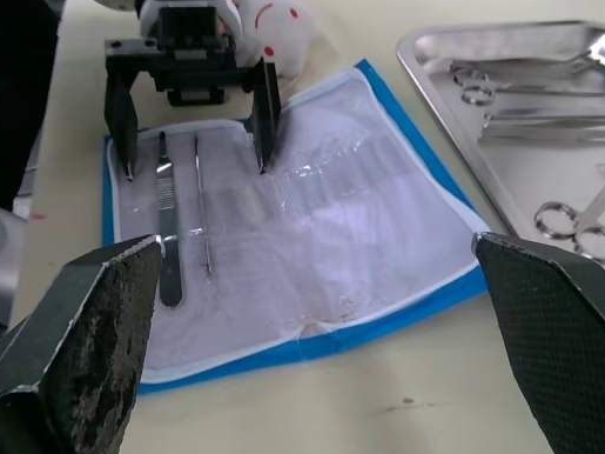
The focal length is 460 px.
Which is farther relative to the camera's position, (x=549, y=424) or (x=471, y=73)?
(x=471, y=73)

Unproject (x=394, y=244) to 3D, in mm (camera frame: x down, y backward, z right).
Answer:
(8, -235, 46)

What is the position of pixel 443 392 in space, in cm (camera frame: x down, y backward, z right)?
(6.9, -19.5, 5.8)

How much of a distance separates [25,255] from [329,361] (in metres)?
0.153

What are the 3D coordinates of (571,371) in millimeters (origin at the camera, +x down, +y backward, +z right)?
(22, -72, 41)

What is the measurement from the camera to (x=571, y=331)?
0.235 feet

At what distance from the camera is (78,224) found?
0.229m

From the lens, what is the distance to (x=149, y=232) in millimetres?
224

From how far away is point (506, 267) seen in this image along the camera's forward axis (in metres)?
0.091

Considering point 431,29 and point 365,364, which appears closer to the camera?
point 365,364

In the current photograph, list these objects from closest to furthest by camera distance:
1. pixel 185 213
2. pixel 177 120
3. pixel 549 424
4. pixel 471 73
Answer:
pixel 549 424 → pixel 185 213 → pixel 177 120 → pixel 471 73

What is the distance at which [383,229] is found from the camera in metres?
0.240

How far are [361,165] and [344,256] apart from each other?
0.212 feet

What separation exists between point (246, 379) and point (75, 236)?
4.45 inches

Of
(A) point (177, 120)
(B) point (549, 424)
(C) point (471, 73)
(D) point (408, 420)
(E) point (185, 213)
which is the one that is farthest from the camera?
(C) point (471, 73)

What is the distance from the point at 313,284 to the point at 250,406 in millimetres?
62

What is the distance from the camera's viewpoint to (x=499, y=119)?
326 millimetres

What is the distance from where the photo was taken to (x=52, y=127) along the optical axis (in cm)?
27.5

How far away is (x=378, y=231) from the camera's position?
240mm

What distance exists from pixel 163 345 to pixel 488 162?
221 mm

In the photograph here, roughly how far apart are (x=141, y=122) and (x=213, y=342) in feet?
0.534

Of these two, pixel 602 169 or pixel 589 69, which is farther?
pixel 589 69

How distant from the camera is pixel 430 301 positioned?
0.675ft
